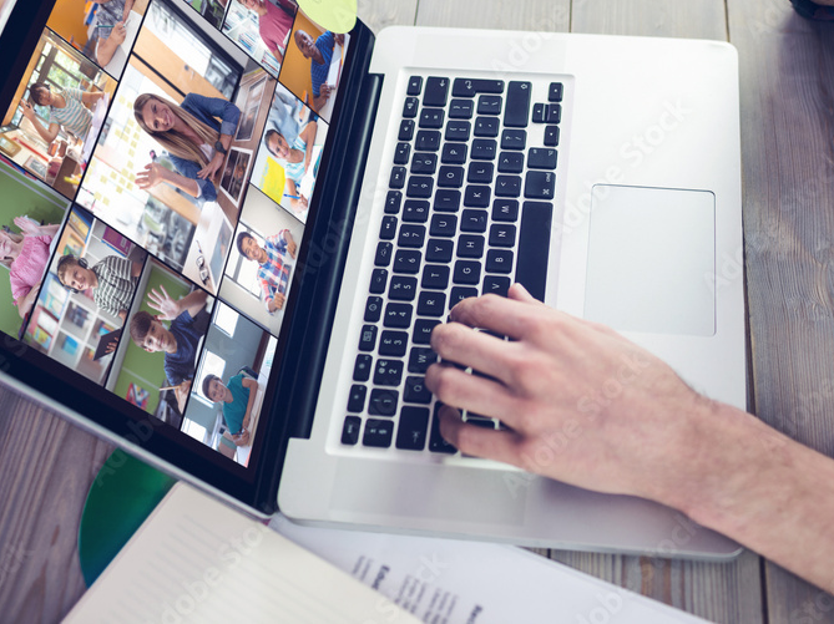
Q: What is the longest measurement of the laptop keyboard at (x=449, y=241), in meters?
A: 0.264m
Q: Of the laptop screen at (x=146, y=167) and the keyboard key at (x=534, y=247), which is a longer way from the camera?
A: The keyboard key
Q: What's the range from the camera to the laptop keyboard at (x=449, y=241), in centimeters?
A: 58.5cm
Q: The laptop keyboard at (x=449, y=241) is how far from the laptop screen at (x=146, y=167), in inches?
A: 7.9in
